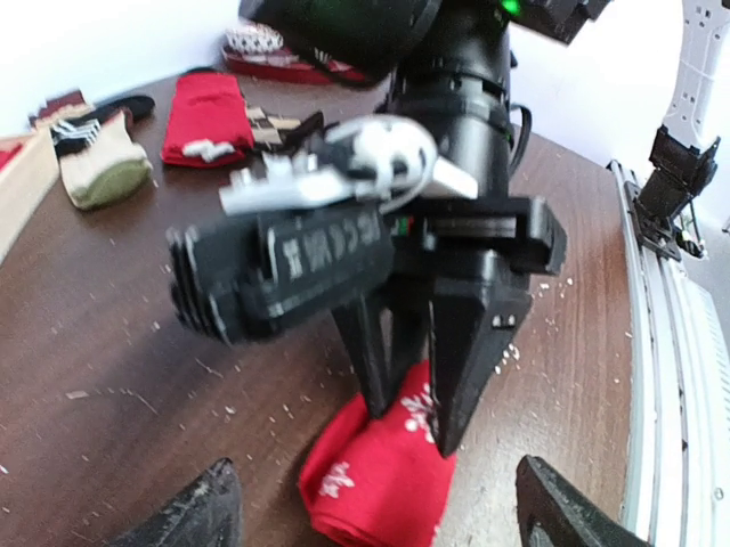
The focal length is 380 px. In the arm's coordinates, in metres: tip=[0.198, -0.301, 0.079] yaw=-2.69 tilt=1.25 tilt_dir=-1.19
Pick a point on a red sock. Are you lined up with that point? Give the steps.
Red sock: pixel (376, 478)
Where the gripper would land if lowered vertically: (360, 508)
Error right in the image ≈ 0.006 m
Error up in the image ≈ 0.013 m
Image right, in the arm's axes = (cos(yaw), sin(yaw)) = (cos(-2.69), sin(-2.69)) = (-0.900, -0.436)
Image up, in the arm's axes = (-sin(yaw), cos(yaw)) = (0.436, -0.900)
Move = error right * image right + error up * image up = 0.006 * (-0.900, -0.436) + 0.013 * (0.436, -0.900) = (0.000, -0.014) m
New position = tip + move = (0.198, -0.301) + (0.000, -0.014) = (0.198, -0.315) m
Distance to move = sqrt(0.000^2 + (-0.014)^2) = 0.014 m
Lined up (within 0.02 m)? 0.014 < 0.02, so yes
